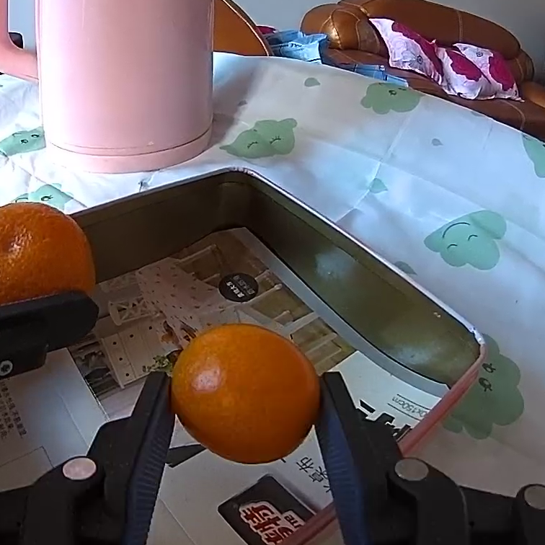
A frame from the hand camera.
Is the orange near x=245, y=390 small enough across to fit a 16 millimetres opening? Return JSON. -> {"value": false}
How far does the orange near x=245, y=390 lie from the point of view of this shot? In millimeters, please. Return JSON. -> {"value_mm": 100}
